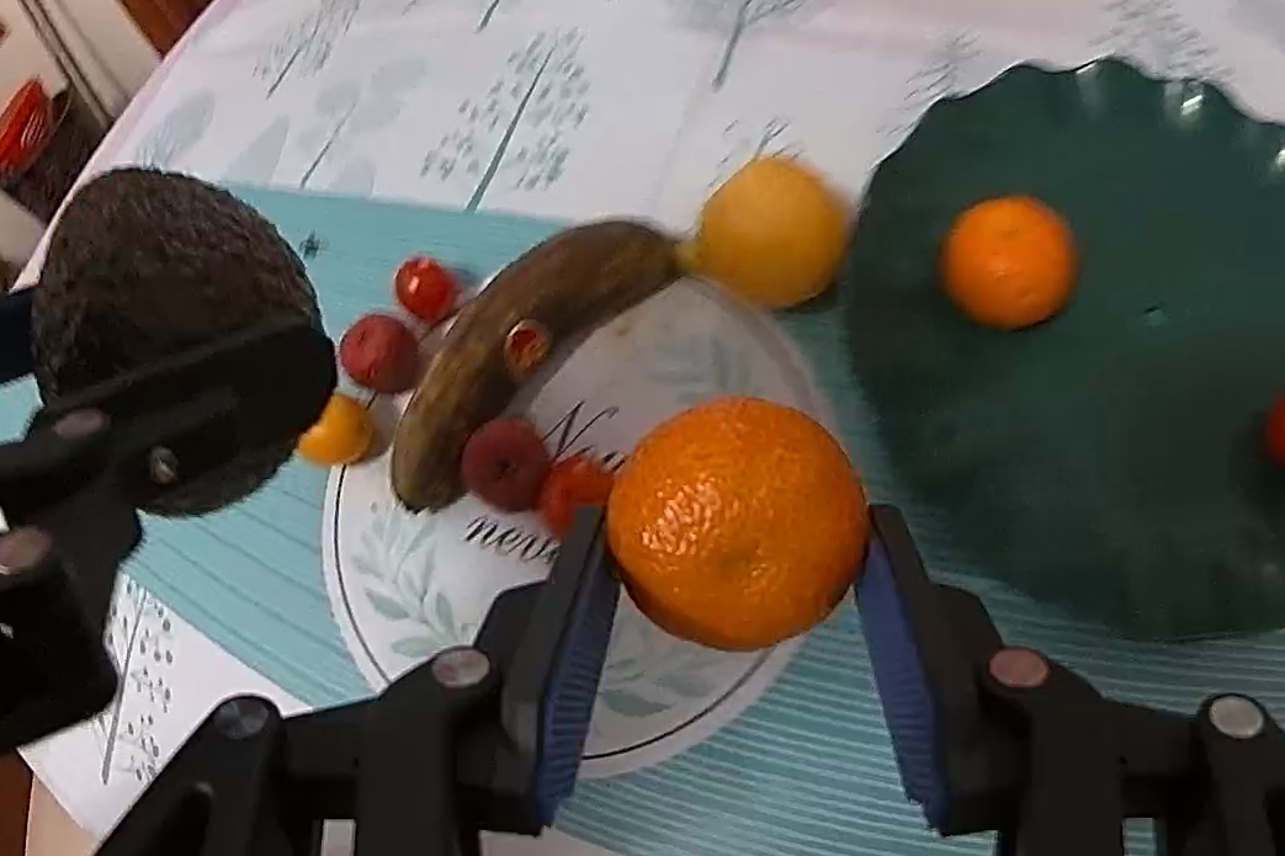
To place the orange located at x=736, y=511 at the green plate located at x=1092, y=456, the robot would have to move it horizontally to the right in the image.
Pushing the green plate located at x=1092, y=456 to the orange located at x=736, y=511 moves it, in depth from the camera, closer
